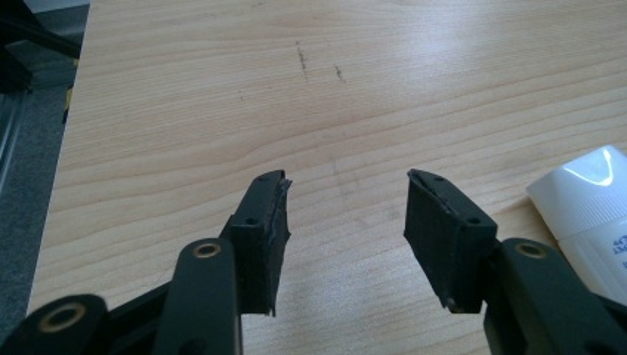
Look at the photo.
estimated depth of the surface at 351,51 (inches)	8.6
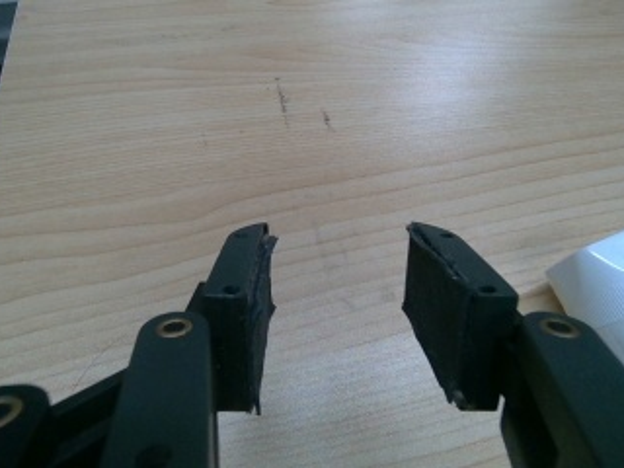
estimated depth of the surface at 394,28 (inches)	10.7
